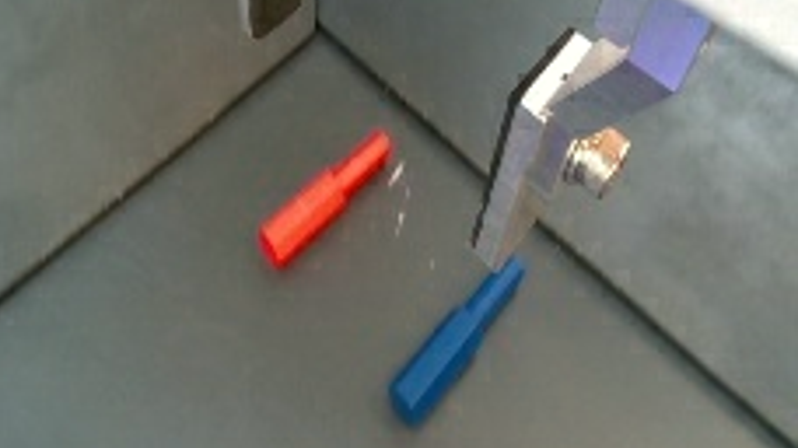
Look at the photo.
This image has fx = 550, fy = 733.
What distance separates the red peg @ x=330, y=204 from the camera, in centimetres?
Around 34.8 cm.

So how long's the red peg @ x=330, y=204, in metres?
0.102 m or so.

